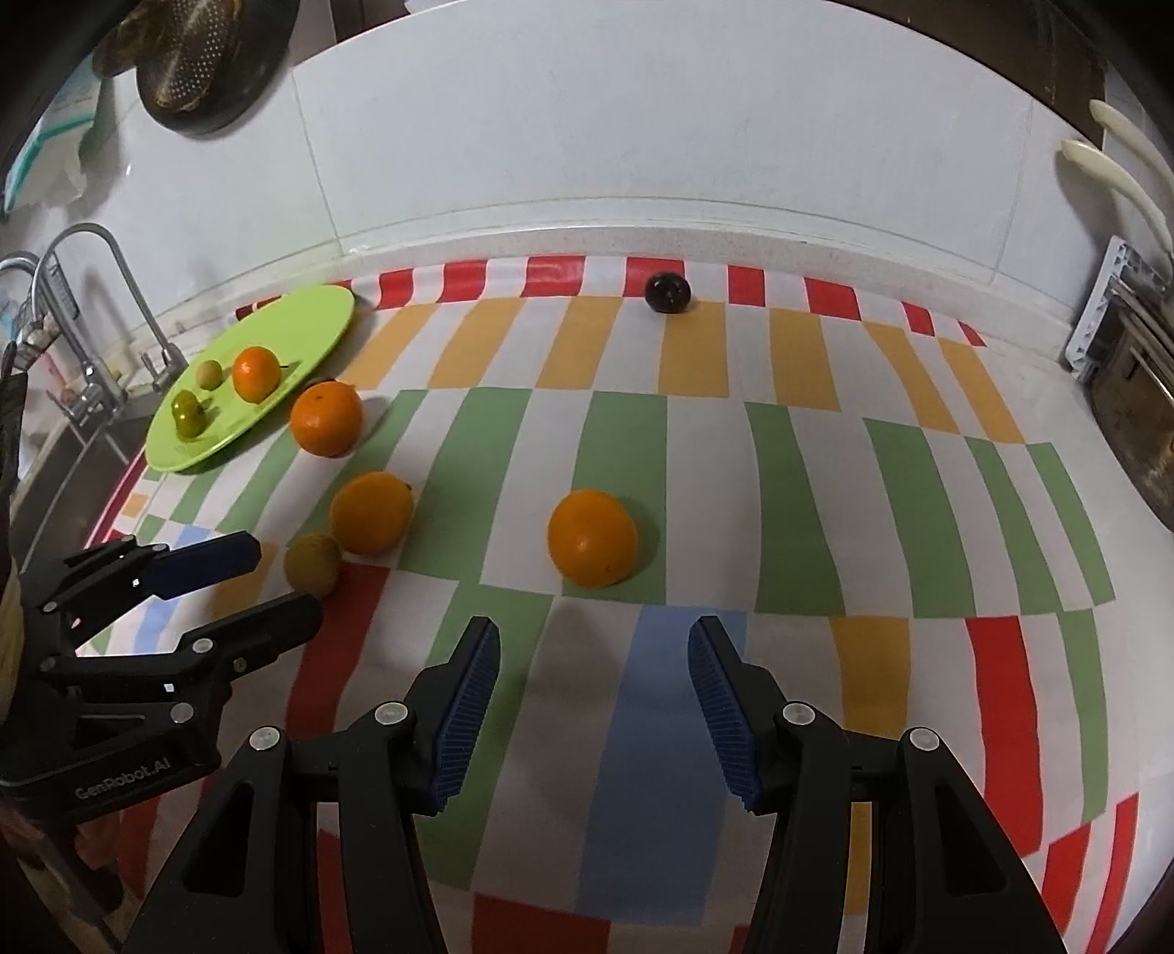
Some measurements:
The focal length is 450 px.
- In the image, should the small orange @ (593, 541) move up or down to reach the plate @ (299, 326)?
= up
- Imagine someone sliding the small orange @ (593, 541) over to the plate @ (299, 326). Right or left, in the image?
= left
- Against the small orange @ (593, 541), is the yellow fruit @ (312, 558) positioned right or left in this shot?
= left
- If the plate @ (299, 326) were pushed to the yellow fruit @ (312, 558), would it move closer to the viewer or farther from the viewer?
= closer
- Direction in the image for moving the yellow fruit @ (312, 558) to the plate @ (299, 326)? Answer up or down.
= up
- With the gripper fingers opening to 20 mm, is the small orange @ (593, 541) too wide to fit between them? Answer yes or no.
= Yes
